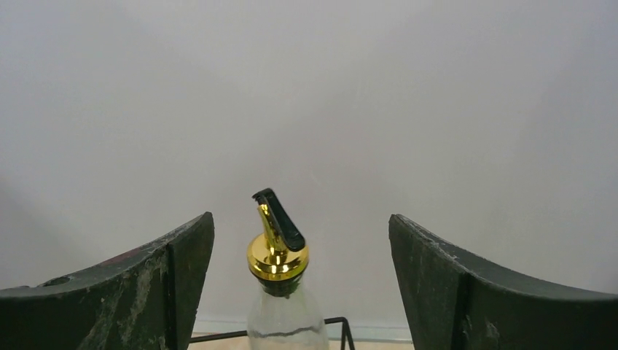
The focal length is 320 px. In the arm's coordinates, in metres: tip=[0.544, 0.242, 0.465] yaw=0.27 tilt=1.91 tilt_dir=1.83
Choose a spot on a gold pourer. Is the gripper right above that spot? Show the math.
Gold pourer: at (278, 251)
Going straight down, the gripper lands at: (302, 245)
Gap right in the image ≈ -0.015 m
Gap up in the image ≈ 0.010 m
Image right, in the arm's axes = (cos(yaw), sin(yaw)) = (cos(0.27), sin(0.27)) = (0.964, 0.267)
Image up, in the arm's axes = (-sin(yaw), cos(yaw)) = (-0.267, 0.964)
Move = gap right × image right + gap up × image up = -0.015 × (0.964, 0.267) + 0.010 × (-0.267, 0.964) = (-0.017, 0.006) m
Target = tip + move = (0.544, 0.242) + (-0.017, 0.006) = (0.527, 0.248) m
Length of the move = √((-0.017)² + 0.006²) = 0.018 m
Lined up (within 0.02 m)? 0.018 < 0.02, so yes
